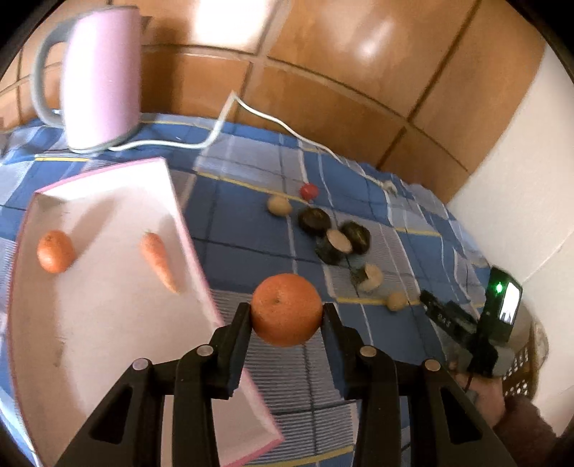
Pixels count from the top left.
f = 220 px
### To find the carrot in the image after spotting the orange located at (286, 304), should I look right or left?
left

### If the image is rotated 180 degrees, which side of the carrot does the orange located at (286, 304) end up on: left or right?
left

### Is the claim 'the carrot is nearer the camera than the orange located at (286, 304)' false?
yes

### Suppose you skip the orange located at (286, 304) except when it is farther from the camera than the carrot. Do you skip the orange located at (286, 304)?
yes

